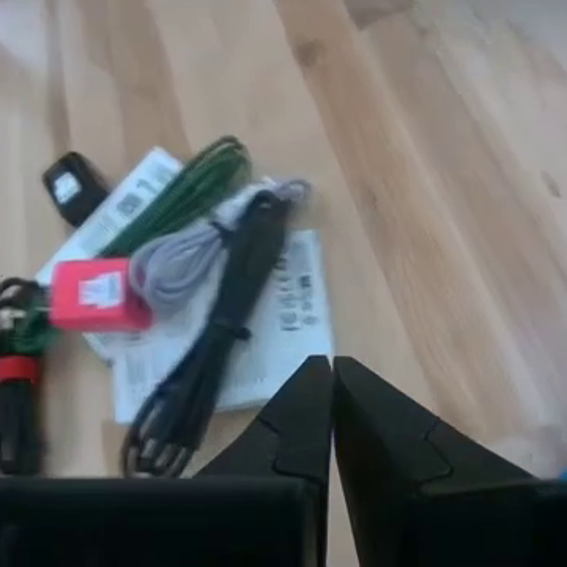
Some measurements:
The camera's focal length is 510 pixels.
finger-to-red strap at column 8, row 367 gap	0.247 metres
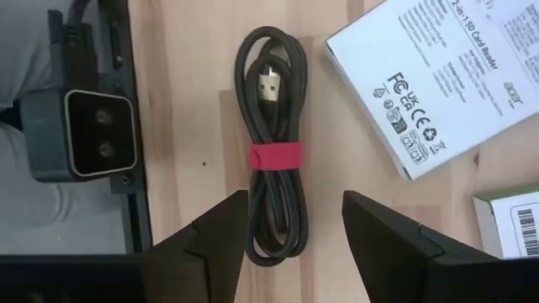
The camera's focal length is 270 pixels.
finger-to-box at column 434, row 58 gap	0.096 metres
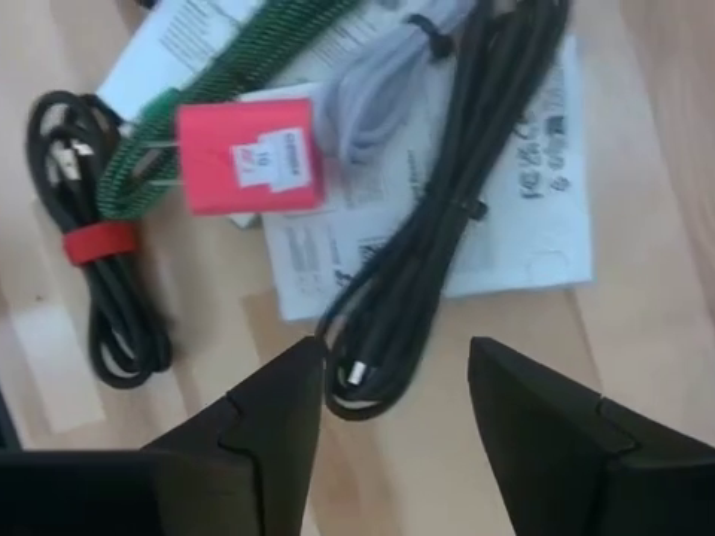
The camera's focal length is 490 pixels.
finger-to-red strap at column 106, row 238 gap	0.142 metres
